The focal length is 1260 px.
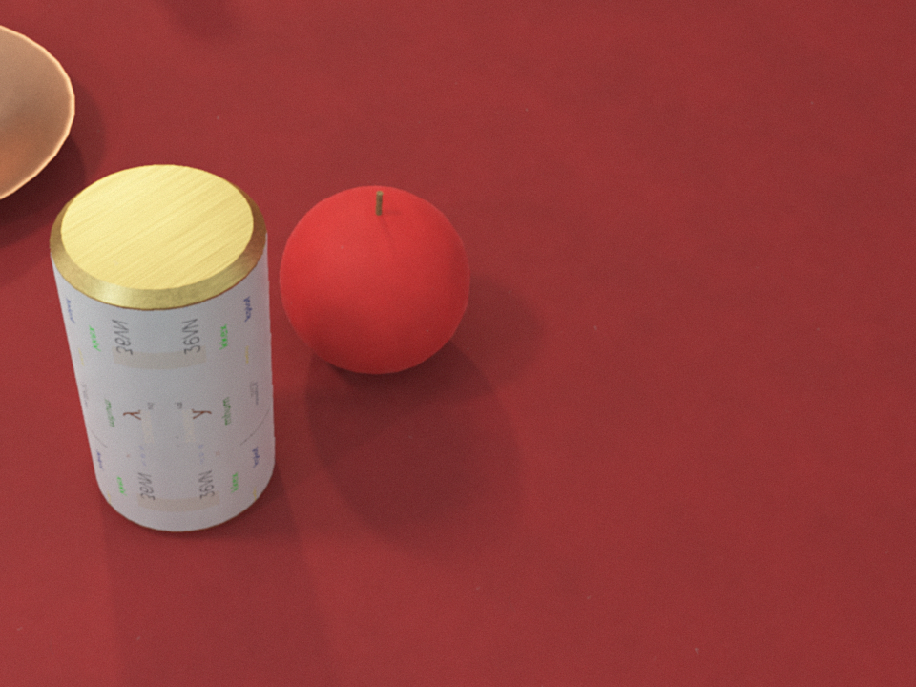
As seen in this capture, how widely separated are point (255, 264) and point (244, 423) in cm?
6.7

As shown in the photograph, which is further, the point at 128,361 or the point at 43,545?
the point at 43,545

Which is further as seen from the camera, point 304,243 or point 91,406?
point 304,243

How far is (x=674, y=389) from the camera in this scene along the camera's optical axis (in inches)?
20.72

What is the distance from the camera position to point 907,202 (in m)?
0.63

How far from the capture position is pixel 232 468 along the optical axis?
1.439ft

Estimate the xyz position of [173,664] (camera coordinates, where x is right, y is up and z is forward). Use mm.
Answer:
(-95, -108, 421)

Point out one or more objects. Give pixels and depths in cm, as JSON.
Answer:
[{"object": "can", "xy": [170, 343], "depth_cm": 38.2}]

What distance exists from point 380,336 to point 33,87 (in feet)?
0.82

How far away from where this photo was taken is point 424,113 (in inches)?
25.38

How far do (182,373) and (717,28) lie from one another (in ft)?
1.47

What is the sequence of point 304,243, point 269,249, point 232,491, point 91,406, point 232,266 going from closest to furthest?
point 232,266 < point 91,406 < point 232,491 < point 304,243 < point 269,249

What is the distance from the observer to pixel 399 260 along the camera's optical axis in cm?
47.1

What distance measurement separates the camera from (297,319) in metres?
0.49

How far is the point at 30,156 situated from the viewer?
571 mm

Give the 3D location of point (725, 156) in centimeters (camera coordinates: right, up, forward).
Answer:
(13.6, 9.5, 64.1)

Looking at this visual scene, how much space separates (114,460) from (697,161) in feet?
1.12

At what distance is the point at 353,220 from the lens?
47.8cm
